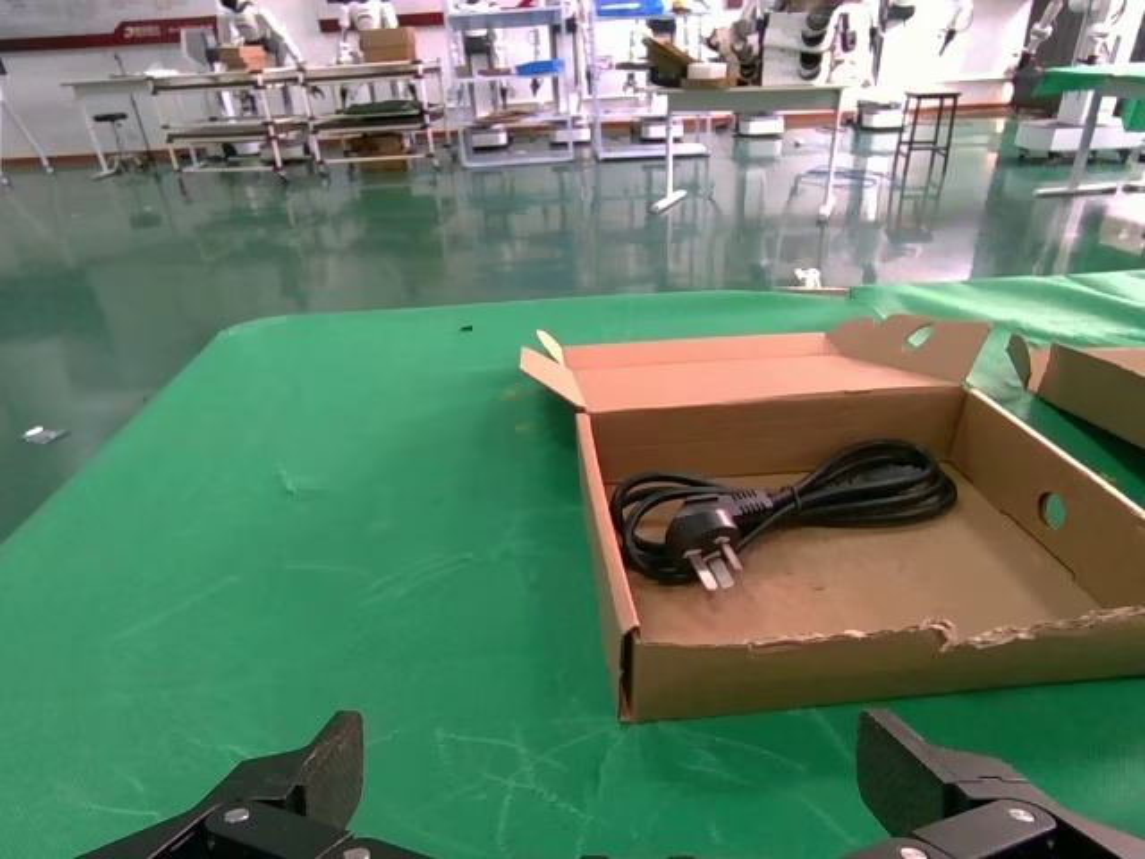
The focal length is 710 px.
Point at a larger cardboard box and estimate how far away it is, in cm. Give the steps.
Location: (988, 595)
Opposite edges: (590, 529), (1105, 483)
Span in the image = sqrt((1105 - 590)^2 + (529 - 483)^2) = 517 px
True span: about 25.0 cm
Distance from the camera = focal length * true span / span in the image = 710 * 25.0 / 517 = 34.3 cm
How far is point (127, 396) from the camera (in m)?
2.187
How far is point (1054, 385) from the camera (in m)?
0.501
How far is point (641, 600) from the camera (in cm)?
35.6
